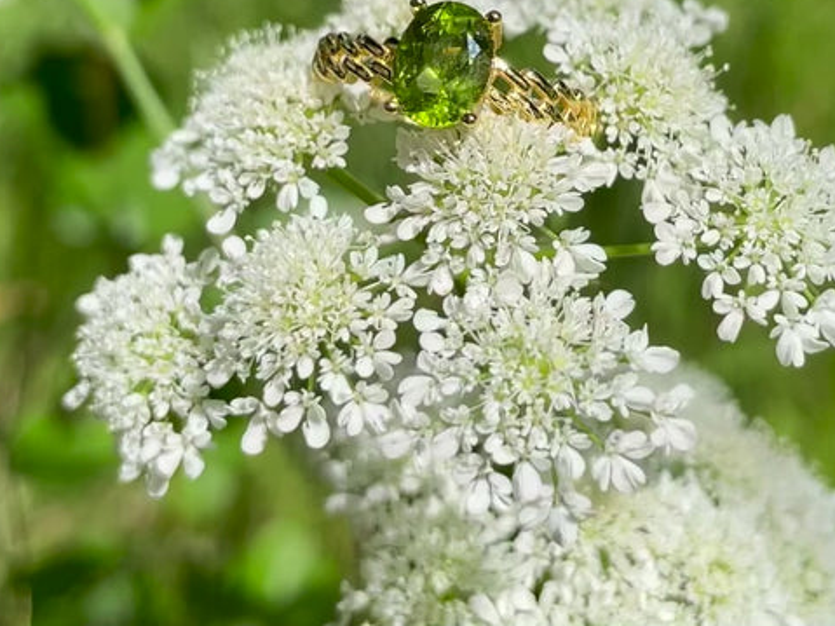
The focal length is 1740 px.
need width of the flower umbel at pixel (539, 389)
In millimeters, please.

18 mm.

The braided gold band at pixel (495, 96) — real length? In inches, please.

0.8 in.

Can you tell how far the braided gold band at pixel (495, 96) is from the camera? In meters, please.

0.125 m.

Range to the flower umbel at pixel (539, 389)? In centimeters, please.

11.2 cm.

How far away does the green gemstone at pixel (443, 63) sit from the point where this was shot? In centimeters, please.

12.1 cm.

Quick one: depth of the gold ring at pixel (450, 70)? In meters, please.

0.121 m.

